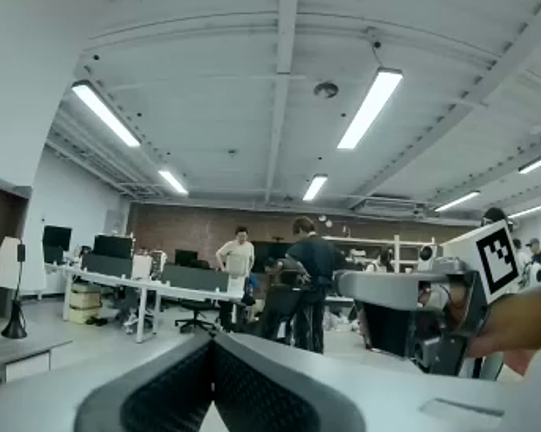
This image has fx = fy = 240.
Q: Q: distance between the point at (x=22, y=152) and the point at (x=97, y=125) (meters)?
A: 2.64
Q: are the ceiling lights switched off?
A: No, the ceiling lights are on.
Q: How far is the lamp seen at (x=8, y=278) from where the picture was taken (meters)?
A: 0.46
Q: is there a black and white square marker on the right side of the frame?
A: Yes, on a white panel.
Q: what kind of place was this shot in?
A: It's an open office or lab space with desks, monitors and a brick back wall.
